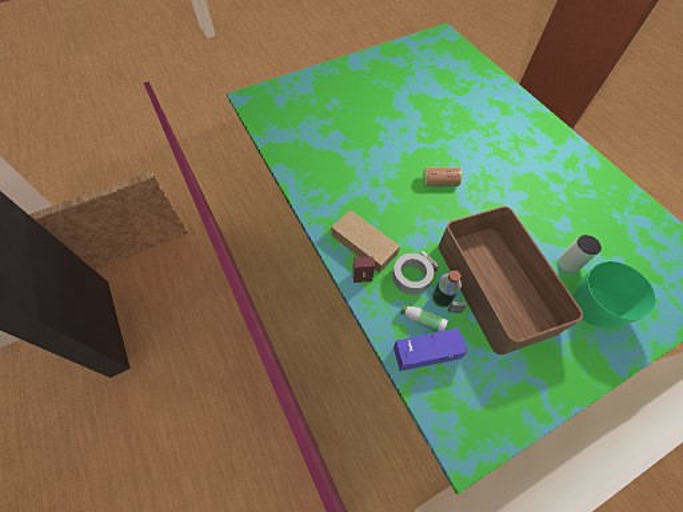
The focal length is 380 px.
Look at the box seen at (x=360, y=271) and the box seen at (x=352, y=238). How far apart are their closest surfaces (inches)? 0.5
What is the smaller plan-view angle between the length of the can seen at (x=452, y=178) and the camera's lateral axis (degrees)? 1
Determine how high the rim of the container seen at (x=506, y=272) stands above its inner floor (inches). 4.4
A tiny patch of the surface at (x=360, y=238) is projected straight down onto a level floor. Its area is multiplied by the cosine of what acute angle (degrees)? 1
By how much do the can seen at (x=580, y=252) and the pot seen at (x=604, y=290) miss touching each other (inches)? 1.1
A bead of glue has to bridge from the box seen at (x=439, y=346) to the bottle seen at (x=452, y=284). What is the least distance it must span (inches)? 3.4
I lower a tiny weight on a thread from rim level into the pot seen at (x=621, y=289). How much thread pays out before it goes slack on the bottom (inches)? 4.7
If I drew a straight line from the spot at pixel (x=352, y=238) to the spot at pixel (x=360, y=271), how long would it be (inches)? 5.1
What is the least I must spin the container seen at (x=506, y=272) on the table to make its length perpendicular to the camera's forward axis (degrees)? 72
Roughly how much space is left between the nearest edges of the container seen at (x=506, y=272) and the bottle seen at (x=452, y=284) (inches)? 1.4
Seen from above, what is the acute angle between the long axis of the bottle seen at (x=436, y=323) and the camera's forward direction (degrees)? 64
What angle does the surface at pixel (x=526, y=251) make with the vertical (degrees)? 0
